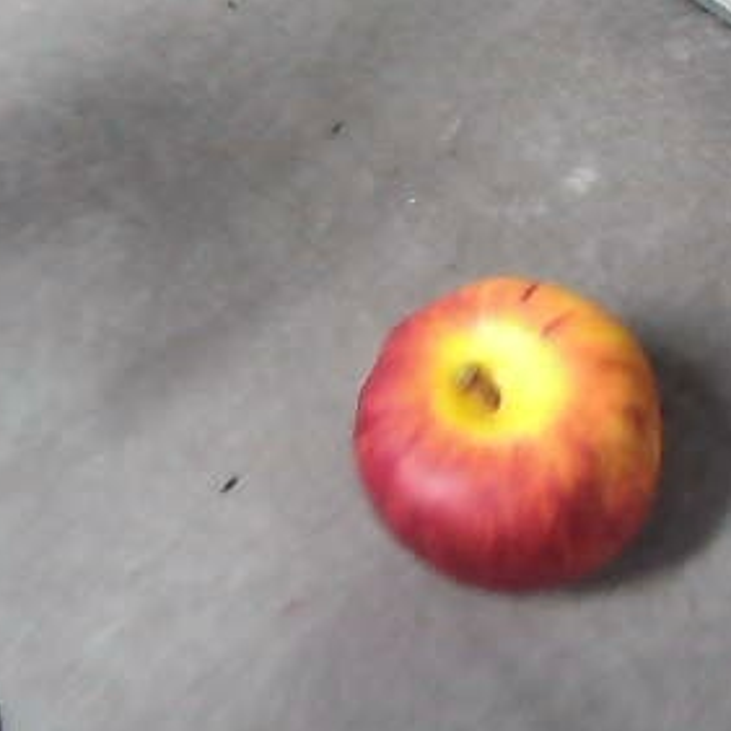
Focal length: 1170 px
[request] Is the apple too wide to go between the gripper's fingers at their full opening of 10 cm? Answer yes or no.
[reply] no
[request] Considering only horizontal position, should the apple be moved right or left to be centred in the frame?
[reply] left
